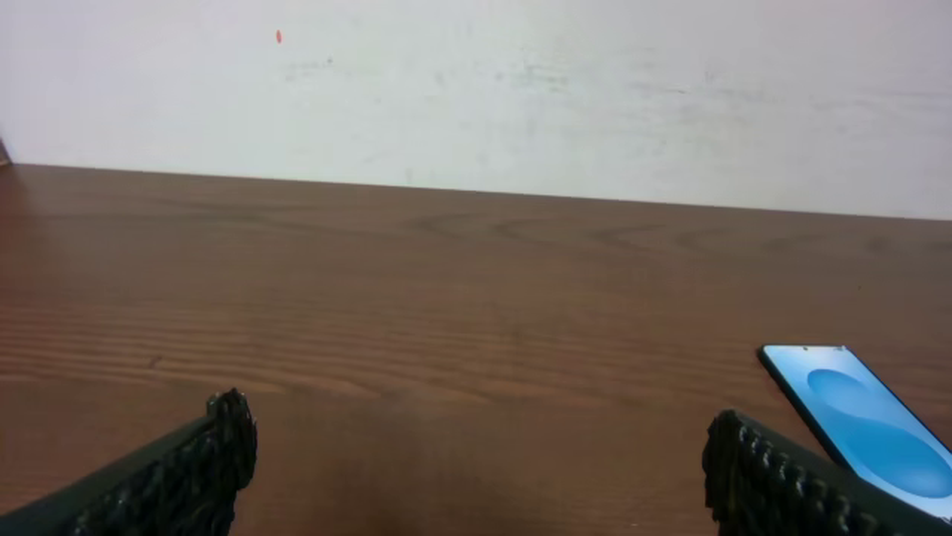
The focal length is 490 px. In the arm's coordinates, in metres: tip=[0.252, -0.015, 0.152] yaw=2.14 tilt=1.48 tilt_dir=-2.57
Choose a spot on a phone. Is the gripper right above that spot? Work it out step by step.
Phone: pixel (873, 438)
Where the gripper would land: below the image
Offset right in the image ≈ 0.260 m
Offset up in the image ≈ 0.140 m
Image right, in the arm's axes = (cos(yaw), sin(yaw)) = (cos(2.14), sin(2.14)) = (-0.539, 0.842)
Image up, in the arm's axes = (-sin(yaw), cos(yaw)) = (-0.842, -0.539)
Move = offset right × image right + offset up × image up = 0.260 × (-0.539, 0.842) + 0.140 × (-0.842, -0.539) = (-0.258, 0.143) m
Target = tip + move = (0.252, -0.015) + (-0.258, 0.143) = (-0.006, 0.128) m
Length of the move = √((-0.258)² + 0.143²) = 0.295 m
Lined up (within 0.02 m)? 0.295 ≥ 0.02, so no
